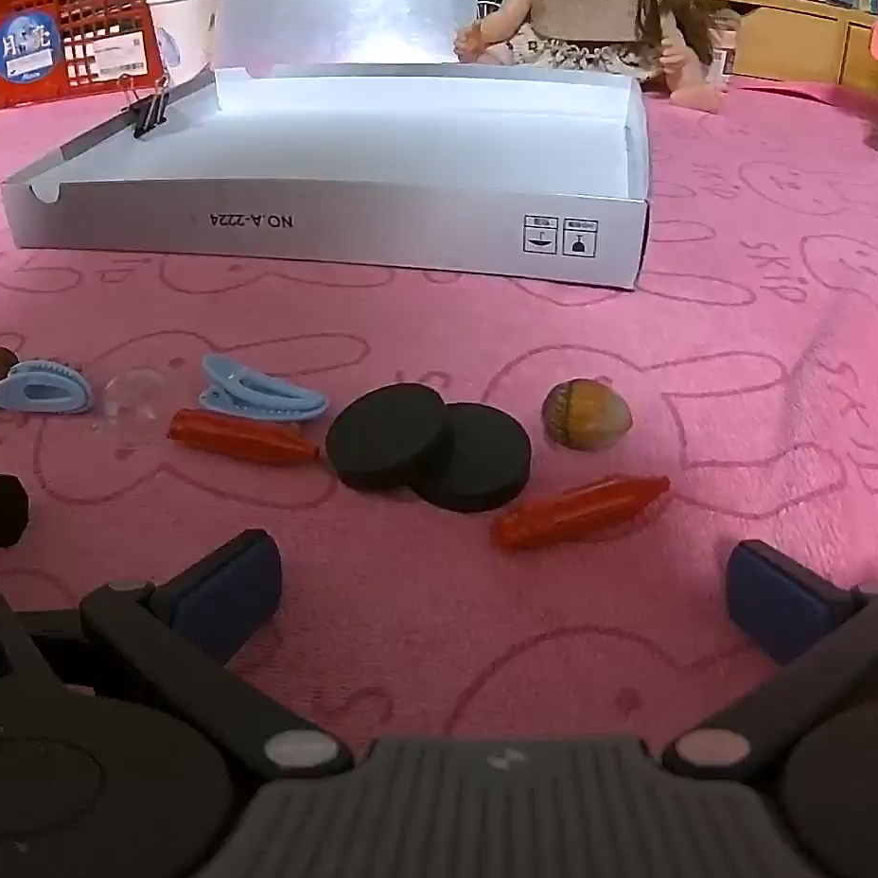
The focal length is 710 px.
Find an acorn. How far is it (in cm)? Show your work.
Position in the image: (588, 416)
Opposite edges: (542, 414), (630, 414)
Size in pixels = 630 − 542 = 88 px
Real size ≈ 2.4 cm
Distance = focal length × real size / size in pixels = 710 × 2.4 / 88 = 19.4 cm
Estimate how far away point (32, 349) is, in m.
0.22
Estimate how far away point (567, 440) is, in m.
0.19
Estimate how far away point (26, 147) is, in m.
0.44
